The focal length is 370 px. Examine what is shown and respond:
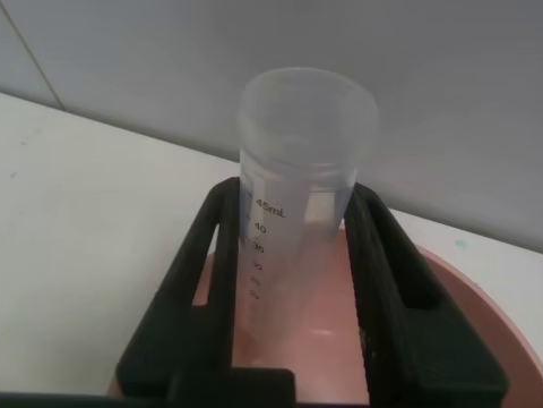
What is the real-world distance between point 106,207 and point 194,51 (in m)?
0.109

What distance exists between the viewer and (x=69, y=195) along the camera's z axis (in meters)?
0.226

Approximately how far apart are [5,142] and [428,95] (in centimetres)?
26.2

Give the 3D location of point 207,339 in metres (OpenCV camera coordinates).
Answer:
(-0.013, 0.027, 0.072)

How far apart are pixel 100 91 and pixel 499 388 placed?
9.73 inches

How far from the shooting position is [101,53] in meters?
0.203

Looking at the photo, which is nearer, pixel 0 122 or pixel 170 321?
pixel 170 321

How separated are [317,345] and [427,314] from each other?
92 mm

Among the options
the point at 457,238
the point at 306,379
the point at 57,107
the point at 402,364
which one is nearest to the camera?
the point at 402,364

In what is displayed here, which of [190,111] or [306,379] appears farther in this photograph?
[190,111]

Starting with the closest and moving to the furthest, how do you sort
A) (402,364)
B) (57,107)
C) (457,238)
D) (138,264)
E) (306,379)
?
(402,364) → (306,379) → (138,264) → (457,238) → (57,107)

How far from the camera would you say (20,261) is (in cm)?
20.4

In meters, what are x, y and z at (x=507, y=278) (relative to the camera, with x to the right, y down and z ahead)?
(0.140, 0.044, 0.221)

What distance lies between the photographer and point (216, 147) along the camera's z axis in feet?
0.805

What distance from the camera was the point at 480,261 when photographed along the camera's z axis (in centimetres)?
22.4

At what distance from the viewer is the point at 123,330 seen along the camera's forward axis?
0.190 m

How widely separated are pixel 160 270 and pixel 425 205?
165 millimetres

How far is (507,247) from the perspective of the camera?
0.754ft

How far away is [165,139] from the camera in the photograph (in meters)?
0.256

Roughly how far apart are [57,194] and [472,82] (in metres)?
0.234

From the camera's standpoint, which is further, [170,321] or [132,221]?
[132,221]

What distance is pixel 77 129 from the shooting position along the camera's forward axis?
25.1cm

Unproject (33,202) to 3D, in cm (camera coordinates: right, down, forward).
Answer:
(-14.8, -0.1, 22.2)
